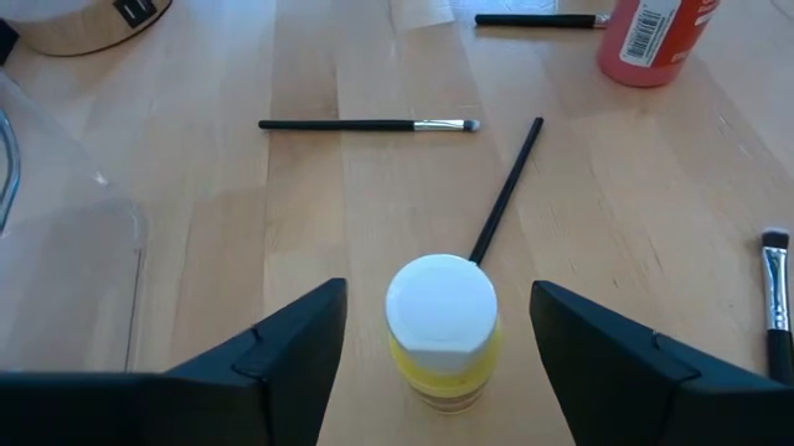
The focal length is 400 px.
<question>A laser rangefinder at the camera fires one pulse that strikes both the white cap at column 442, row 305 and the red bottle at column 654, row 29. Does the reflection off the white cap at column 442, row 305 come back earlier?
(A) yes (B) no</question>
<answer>A</answer>
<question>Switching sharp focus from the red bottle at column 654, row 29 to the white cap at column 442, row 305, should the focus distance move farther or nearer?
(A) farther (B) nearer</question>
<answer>B</answer>
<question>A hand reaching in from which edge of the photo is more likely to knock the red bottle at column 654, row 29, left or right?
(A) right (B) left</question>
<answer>A</answer>
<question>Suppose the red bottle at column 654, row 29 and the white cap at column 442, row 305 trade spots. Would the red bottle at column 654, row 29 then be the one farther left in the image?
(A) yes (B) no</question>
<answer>A</answer>
